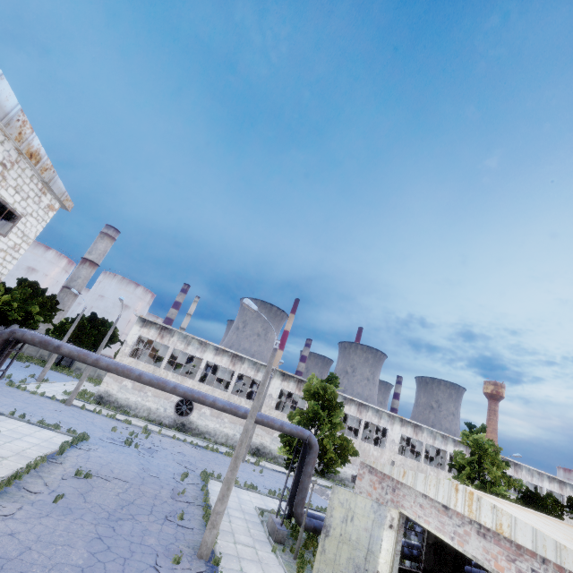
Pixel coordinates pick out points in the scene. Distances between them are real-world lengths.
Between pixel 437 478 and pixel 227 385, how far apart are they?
172 ft

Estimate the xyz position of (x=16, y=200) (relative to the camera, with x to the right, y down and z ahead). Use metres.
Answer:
(-10.28, -3.25, 10.91)

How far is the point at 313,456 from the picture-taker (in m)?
16.3

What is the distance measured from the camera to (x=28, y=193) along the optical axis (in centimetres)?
1128

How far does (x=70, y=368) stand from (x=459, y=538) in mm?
57420

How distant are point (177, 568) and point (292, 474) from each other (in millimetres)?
22769

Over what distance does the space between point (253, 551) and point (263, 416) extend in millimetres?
5648

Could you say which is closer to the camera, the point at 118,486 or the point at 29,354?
the point at 118,486

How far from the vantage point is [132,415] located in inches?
1185

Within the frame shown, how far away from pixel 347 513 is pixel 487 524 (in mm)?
5211

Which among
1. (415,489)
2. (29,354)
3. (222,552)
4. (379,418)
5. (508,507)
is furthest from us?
(29,354)

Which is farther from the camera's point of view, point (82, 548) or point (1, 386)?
point (1, 386)

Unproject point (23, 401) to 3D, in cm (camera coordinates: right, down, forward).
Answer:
(-2046, 896, 2231)

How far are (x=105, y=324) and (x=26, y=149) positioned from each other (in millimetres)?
51856

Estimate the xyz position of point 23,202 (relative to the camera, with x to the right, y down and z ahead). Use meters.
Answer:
(-10.33, -3.29, 11.26)

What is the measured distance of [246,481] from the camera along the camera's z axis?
2109 centimetres

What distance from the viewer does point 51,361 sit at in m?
31.4

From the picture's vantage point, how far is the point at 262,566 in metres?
12.0

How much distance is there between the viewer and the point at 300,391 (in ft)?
120

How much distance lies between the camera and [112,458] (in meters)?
17.5

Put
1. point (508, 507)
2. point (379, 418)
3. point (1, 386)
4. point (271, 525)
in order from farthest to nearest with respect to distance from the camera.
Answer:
point (379, 418), point (1, 386), point (271, 525), point (508, 507)

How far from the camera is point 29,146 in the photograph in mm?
10070

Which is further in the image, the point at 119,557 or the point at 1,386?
the point at 1,386
